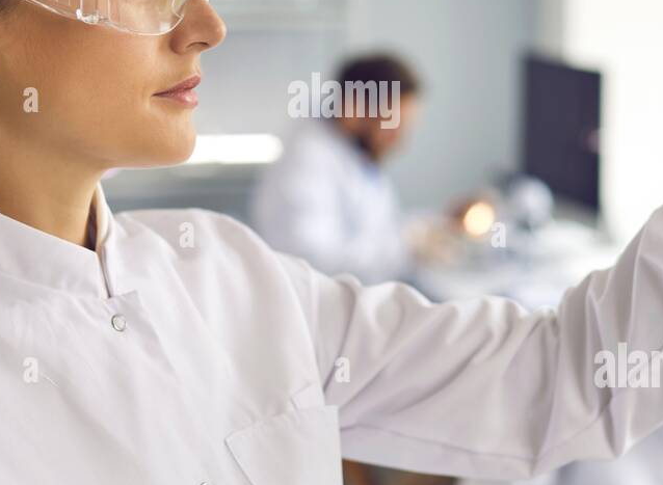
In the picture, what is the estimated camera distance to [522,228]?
3027mm

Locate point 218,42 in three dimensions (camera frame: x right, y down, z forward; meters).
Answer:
(-0.06, -0.11, 0.74)

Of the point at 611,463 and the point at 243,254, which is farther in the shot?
the point at 611,463

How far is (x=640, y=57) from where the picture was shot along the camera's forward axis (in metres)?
2.12

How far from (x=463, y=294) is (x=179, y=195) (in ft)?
2.68

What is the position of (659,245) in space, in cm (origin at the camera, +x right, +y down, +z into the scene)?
(19, 0, 78)

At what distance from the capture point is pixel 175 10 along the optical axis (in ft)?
2.37

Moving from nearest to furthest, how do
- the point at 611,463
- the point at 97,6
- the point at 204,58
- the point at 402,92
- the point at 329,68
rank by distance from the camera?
the point at 97,6 < the point at 611,463 < the point at 204,58 < the point at 402,92 < the point at 329,68

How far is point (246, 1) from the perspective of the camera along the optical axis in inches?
131

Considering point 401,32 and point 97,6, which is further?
point 401,32

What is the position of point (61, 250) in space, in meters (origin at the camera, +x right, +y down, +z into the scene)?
(-0.15, 0.00, 0.76)

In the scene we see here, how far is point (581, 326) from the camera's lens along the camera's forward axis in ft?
2.75

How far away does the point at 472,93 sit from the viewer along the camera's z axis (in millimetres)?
3305

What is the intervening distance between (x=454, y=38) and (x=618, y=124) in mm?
545

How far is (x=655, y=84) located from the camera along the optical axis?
198 centimetres

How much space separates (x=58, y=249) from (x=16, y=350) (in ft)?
0.21

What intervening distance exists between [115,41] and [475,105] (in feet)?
9.15

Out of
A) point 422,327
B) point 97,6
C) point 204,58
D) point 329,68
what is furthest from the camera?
point 329,68

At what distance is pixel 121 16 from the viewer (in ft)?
2.33

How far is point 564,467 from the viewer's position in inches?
67.1

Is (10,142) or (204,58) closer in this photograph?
(10,142)

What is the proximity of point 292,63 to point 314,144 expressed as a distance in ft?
1.25

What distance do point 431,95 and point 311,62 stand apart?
1.56 ft
